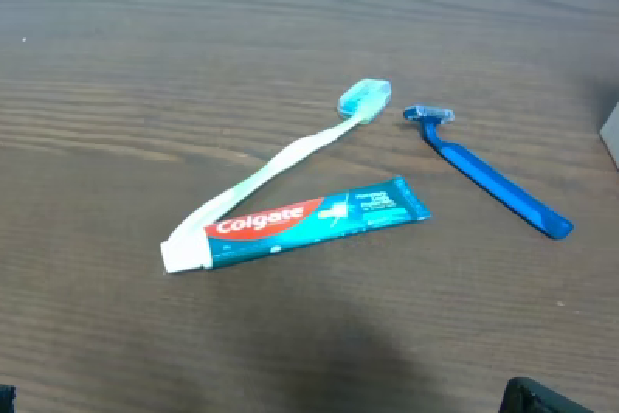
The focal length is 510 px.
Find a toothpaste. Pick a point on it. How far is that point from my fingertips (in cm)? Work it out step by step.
Where the fingertips would meet: pixel (242, 408), depth: about 9.5 cm
Toothpaste: pixel (373, 207), depth: about 27.5 cm
Forward = object depth - fingertip depth = 27.5 - 9.5 = 18.0 cm
Right of the fingertips: about 7.0 cm
Down from the fingertips: about -4.6 cm
Straight-line distance = sqrt(forward^2 + right^2 + down^2) = sqrt(18.0^2 + 7.0^2 + (-4.6)^2) = 19.9 cm
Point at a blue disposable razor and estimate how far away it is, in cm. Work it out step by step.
Location: (432, 115)
Opposite edges: (417, 105), (559, 238)
Size in the image = sqrt((559 - 417)^2 + (238 - 105)^2) = 195 px
Actual size: about 11.6 cm
Depth = focal length * actual size / size in the image = 510 * 11.6 / 195 = 30.3 cm
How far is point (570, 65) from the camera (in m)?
0.377
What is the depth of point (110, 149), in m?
0.332
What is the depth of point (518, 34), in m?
0.407
